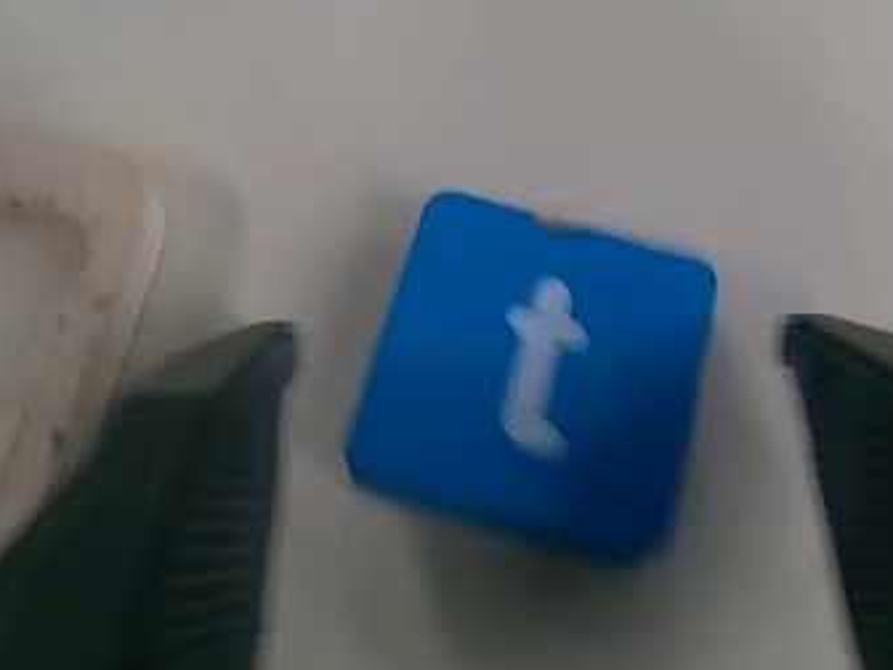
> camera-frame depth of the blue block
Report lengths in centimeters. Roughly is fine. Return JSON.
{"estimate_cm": 10}
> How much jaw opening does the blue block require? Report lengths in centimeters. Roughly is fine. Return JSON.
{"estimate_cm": 3}
